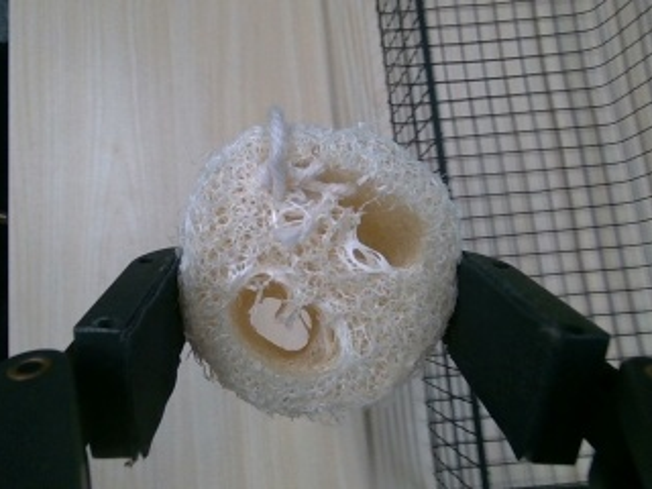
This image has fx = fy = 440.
For a two-finger grasp, how wide is the pale loofah sponge at (x=318, y=233)? A rough figure will do. Answer in a sentence. Answer: It's about 5 cm across.
